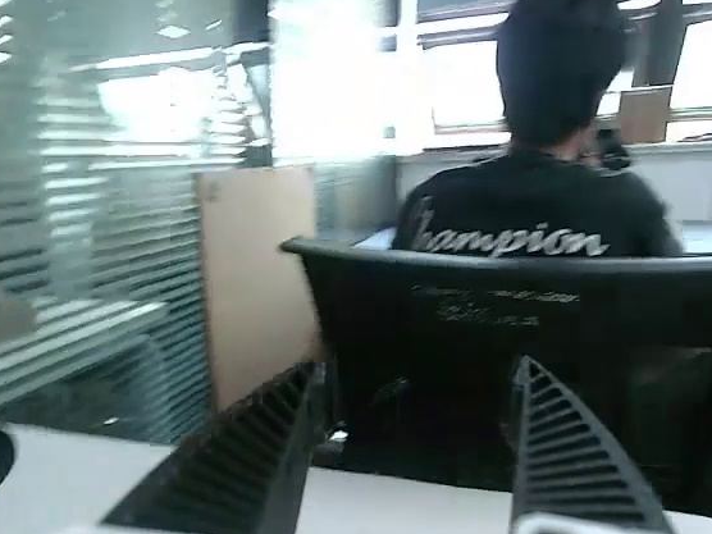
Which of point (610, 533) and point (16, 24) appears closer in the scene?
point (610, 533)

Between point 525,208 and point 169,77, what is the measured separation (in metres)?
0.687

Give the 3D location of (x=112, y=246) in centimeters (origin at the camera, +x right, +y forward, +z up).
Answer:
(-40.1, 96.9, 3.4)

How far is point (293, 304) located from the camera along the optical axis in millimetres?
1138

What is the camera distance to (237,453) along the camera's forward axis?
96 millimetres

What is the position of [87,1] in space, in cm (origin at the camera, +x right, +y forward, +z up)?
(-41.6, 91.9, 41.2)

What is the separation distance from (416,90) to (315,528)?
5.418ft

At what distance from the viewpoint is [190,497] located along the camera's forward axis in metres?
0.087

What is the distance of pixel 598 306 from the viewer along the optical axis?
1.674ft

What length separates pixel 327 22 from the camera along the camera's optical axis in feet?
4.618

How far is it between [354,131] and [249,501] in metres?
1.482

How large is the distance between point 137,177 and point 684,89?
1.665 m

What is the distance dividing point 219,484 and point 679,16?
6.945 ft

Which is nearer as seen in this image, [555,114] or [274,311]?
[555,114]

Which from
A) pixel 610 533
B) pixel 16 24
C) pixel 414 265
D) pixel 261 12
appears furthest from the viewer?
pixel 261 12

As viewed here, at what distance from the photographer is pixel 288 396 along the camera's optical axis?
111mm

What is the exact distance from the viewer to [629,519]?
7.9 centimetres

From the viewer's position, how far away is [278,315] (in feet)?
3.628

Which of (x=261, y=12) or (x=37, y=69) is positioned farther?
(x=261, y=12)

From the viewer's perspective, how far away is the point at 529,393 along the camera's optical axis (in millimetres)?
109

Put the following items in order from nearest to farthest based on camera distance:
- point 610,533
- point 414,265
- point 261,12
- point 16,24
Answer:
point 610,533 → point 414,265 → point 16,24 → point 261,12

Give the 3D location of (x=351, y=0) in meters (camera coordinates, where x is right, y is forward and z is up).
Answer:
(-0.011, 1.485, 0.674)

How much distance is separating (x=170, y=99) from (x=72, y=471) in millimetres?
682
